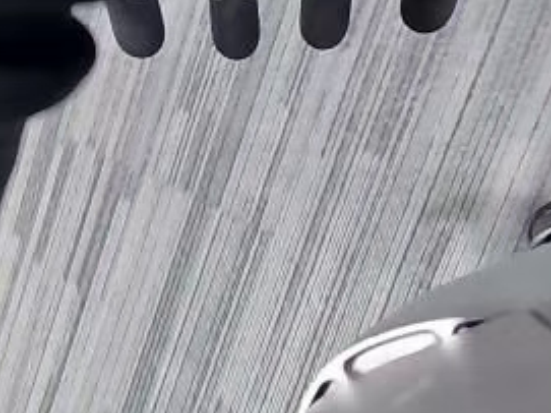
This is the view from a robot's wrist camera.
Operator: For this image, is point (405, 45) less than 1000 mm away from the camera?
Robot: Yes
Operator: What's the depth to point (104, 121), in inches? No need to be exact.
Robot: Estimated at 28 in.
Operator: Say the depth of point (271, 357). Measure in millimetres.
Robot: It's about 685 mm away.
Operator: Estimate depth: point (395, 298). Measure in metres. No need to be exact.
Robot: Estimated at 0.63 m.
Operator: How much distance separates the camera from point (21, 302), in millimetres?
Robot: Depth: 796 mm.
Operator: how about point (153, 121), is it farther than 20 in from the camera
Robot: Yes
